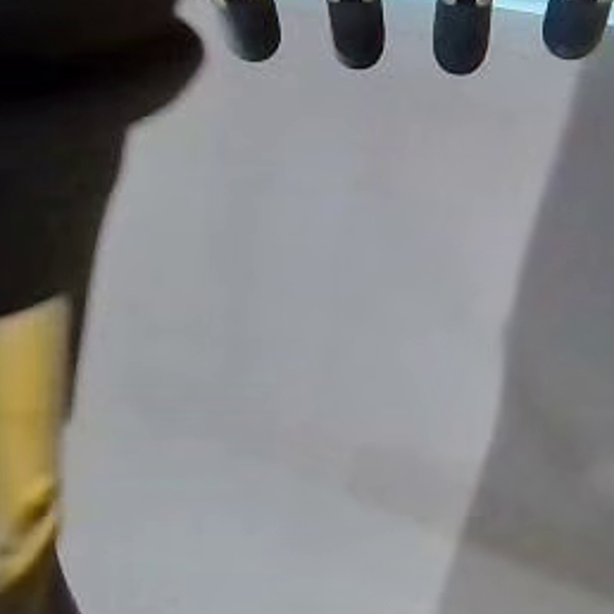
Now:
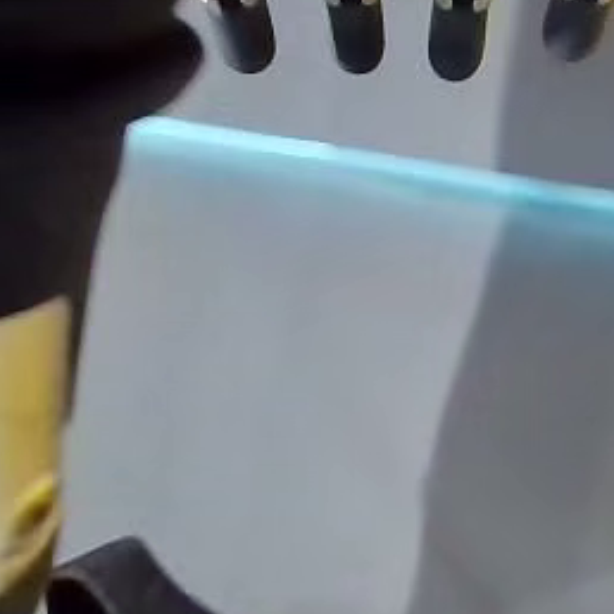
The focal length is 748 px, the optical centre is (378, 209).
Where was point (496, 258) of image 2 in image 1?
[593, 72]
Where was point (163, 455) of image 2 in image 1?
[225, 295]
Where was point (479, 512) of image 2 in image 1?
[565, 358]
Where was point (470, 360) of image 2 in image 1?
[558, 192]
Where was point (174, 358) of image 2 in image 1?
[231, 194]
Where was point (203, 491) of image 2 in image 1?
[268, 332]
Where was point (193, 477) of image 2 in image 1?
[257, 317]
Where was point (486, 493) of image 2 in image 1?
[574, 338]
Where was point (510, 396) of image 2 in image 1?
[605, 232]
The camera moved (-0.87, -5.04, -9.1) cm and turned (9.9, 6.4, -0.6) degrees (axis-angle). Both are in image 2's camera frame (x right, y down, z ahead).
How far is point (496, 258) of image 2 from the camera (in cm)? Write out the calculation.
In image 1: (593, 72)
Lens distortion: small
Without the rotation = (593, 72) rotated by (-9.9, -6.4, 0.6) degrees = (503, 206)
Disparity in y = 206 - 258 = -52 px
Pixels from centre = 206 - 209 = -3 px
Depth = (focal length · move down - pixels from centre · move ahead) / disparity = (748 · (-5.04) - (-3) · (-9.1)) / (-52) = (-3769.92 - 27.3) / (-52) = -3797.22 / (-52) = 73.0 cm
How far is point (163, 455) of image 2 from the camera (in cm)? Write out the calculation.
In image 1: (225, 295)
Lens distortion: small
Without the rotation = (225, 295) rotated by (-9.9, -6.4, 0.6) degrees = (126, 433)
Disparity in x = 126 - 163 = -37 px
Pixels from centre = 126 - 378 = -252 px
Depth = (focal length · move right - pixels from centre · move ahead) / disparity = (748 · (-0.87) - (-252) · (-9.1)) / (-37) = (-650.76 - 2293.2) / (-37) = -2943.96 / (-37) = 79.6 cm
